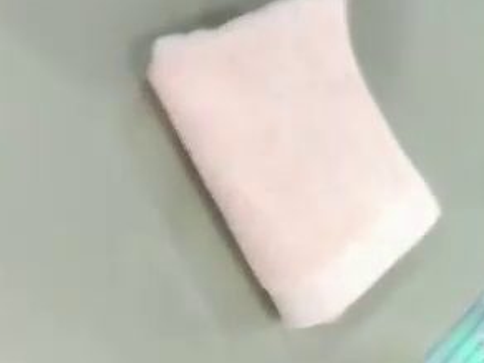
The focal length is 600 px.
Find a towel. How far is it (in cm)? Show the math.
Pixel: (295, 151)
Opposite edges: (238, 19), (362, 296)
Size in the image = sqrt((362 - 238)^2 + (296 - 19)^2) = 303 px
True size ≈ 24.6 cm
Distance from the camera = focal length * true size / size in the image = 600 * 24.6 / 303 = 48.7 cm
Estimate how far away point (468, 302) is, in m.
0.609
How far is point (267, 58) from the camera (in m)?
0.471
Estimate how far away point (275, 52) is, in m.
0.475
